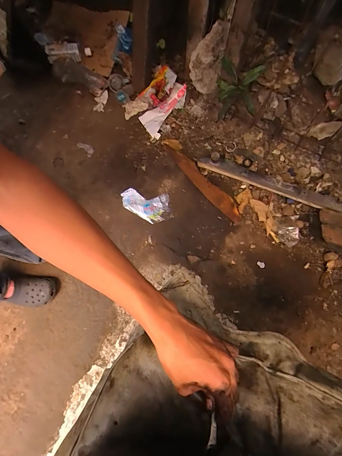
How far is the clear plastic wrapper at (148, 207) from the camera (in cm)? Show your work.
Edge pixels: (122, 202), (169, 210)
Actual span ~ 19.5 cm
Span in the image = sqrt((169 - 122)**2 + (210 - 202)**2) = 48 px
Focal length ~ 230 px
Distance from the camera = focal length * actual span / span in the image = 230 * 19.5 / 48 = 93.4 cm
